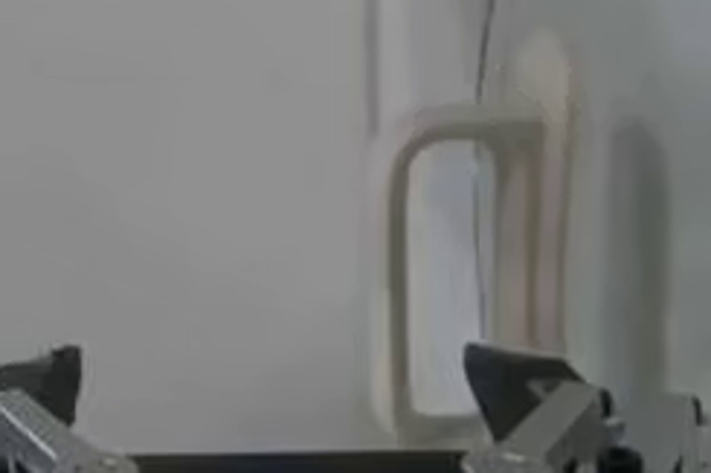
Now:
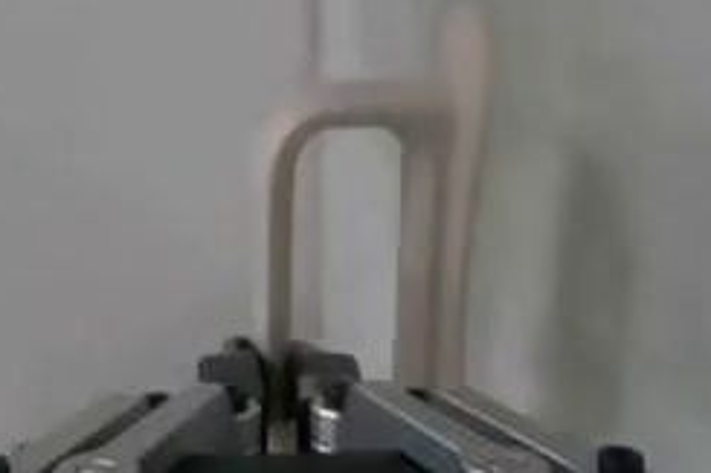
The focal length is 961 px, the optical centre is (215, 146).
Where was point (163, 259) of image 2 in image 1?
[237, 315]
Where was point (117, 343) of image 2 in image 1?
[194, 398]
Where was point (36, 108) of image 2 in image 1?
[117, 172]
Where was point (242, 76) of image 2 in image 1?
[310, 140]
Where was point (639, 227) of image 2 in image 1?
[684, 225]
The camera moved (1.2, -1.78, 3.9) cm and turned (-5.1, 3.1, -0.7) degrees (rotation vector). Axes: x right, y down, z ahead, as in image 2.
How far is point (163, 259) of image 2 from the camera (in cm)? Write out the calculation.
In image 1: (237, 315)
Lens distortion: small
With the camera's turn undone = (237, 315) rotated by (5.1, -3.1, 0.7) degrees = (183, 228)
Disparity in y = 228 - 259 = -31 px
Pixels from centre = 228 - 146 = 82 px
Depth = (focal length * move down - pixels from centre * move ahead) / disparity = (961 * (-1.78) - 82 * 3.9) / (-31) = (-1710.58 - 319.8) / (-31) = -2030.38 / (-31) = 65.5 cm
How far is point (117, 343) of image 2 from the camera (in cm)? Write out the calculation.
In image 1: (194, 398)
Lens distortion: small
With the camera's turn undone = (194, 398) rotated by (5.1, -3.1, 0.7) degrees = (140, 308)
Disparity in y = 308 - 343 = -35 px
Pixels from centre = 308 - 146 = 162 px
Depth = (focal length * move down - pixels from centre * move ahead) / disparity = (961 * (-1.78) - 162 * 3.9) / (-35) = (-1710.58 - 631.8) / (-35) = -2342.38 / (-35) = 66.9 cm
